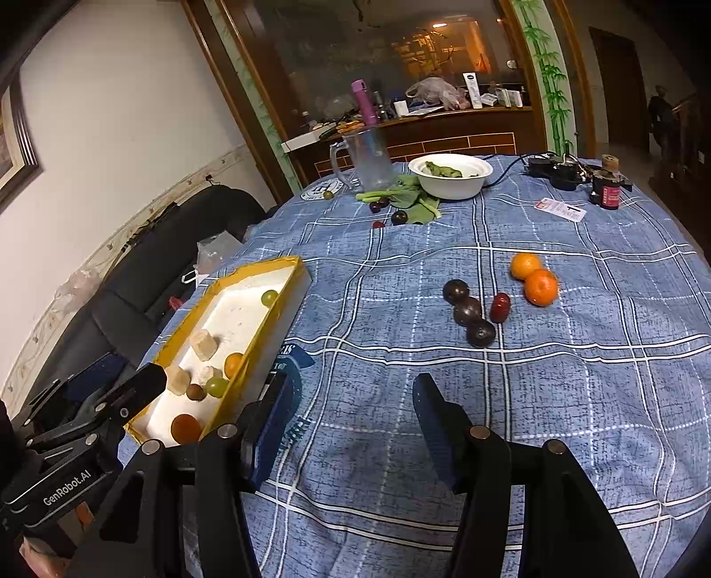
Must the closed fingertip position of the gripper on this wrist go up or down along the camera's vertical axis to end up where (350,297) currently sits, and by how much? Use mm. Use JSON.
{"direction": "up", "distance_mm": 47}

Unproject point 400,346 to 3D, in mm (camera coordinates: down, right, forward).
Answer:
(38, 47, 254)

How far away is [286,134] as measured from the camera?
1220 millimetres

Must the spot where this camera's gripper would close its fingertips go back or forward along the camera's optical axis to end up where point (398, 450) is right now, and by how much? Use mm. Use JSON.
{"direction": "forward", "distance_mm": 50}

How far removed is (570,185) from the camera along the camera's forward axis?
0.34 meters

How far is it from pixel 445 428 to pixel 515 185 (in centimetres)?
50.4

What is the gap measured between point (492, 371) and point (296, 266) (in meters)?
0.26

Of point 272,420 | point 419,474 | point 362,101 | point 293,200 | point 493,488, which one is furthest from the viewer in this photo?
point 362,101

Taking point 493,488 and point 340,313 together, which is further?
point 340,313

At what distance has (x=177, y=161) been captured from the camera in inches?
45.56

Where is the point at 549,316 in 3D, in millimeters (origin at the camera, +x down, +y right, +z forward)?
(10, 189, 210)

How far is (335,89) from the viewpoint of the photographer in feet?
3.57

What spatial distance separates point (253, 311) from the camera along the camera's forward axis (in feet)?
1.25

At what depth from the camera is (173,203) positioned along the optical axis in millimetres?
1098

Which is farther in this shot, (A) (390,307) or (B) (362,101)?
(B) (362,101)

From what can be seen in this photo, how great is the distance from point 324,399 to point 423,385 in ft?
0.50

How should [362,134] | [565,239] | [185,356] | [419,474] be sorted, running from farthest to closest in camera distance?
[362,134] → [185,356] → [565,239] → [419,474]

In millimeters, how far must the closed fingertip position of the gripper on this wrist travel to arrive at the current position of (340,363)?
130

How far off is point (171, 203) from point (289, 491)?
1.44 metres

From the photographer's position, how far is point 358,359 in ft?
0.84

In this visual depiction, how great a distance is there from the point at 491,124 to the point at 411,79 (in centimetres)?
42.8

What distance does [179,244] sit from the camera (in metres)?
1.04

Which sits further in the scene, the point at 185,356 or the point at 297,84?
the point at 297,84

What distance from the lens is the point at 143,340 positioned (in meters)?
0.83

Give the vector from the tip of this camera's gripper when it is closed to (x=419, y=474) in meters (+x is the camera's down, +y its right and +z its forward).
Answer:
(0.081, 0.047, 0.032)

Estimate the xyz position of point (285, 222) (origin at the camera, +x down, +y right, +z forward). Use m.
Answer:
(-0.190, -0.149, 0.591)

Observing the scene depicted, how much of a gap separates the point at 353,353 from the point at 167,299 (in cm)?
103.5
